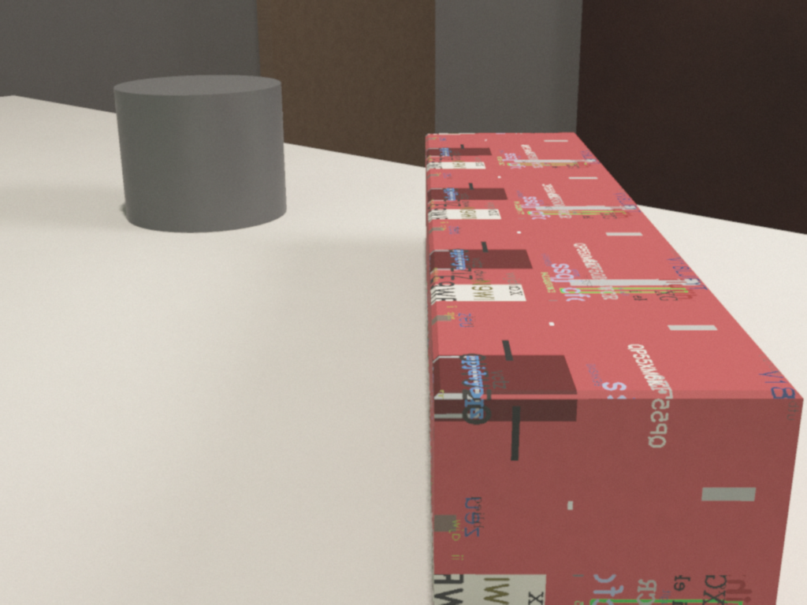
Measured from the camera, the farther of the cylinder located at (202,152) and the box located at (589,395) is the cylinder.
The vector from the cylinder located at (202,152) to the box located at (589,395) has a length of 231 mm.
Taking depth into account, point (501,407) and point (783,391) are 36 mm apart.
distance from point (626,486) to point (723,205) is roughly 2458 mm
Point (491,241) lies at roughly 193 mm from the camera.
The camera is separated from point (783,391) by 126 mm.
